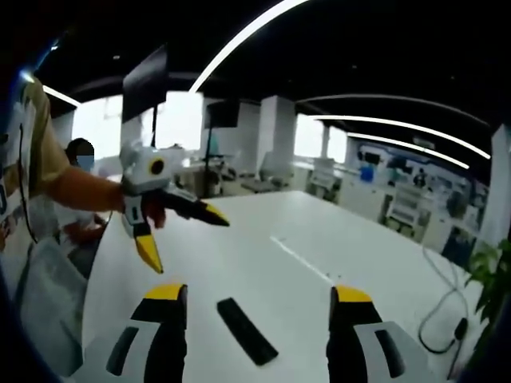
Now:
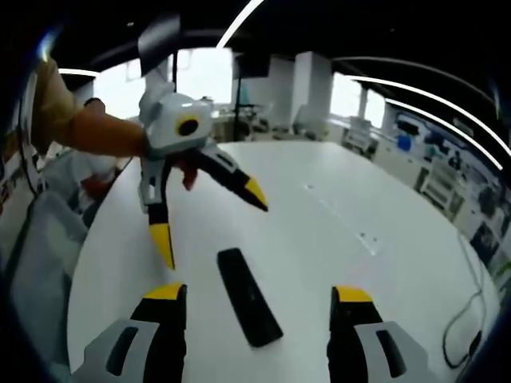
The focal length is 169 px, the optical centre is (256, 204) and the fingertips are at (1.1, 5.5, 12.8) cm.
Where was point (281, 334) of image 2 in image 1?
[276, 353]
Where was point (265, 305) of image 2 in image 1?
[260, 335]
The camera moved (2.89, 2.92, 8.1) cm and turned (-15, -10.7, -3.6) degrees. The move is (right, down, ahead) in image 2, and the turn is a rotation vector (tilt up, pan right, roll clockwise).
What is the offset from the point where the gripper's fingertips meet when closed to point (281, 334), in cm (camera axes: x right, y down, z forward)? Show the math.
In image 1: (276, 353)
Lens distortion: too large to triangulate
Depth: about 15.0 cm
Right of the camera: about 2.8 cm
Down from the camera: about 15.0 cm
Offset = (right, down, depth) - fingertips = (2.8, 15.0, 15.0) - (1.1, 5.5, 12.8) = (1.7, 9.5, 2.2) cm
If I closed now, would that point be between the fingertips? no
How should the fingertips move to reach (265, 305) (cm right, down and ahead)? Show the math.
In image 1: (260, 335)
Lens distortion: too large to triangulate
Depth: about 18.3 cm
Right of the camera: about 1.1 cm
Down from the camera: about 12.6 cm
Offset = (right, down, depth) - fingertips = (1.1, 12.6, 18.3) - (1.1, 5.5, 12.8) = (0.0, 7.1, 5.5) cm
If I closed now, would that point be between the fingertips? no
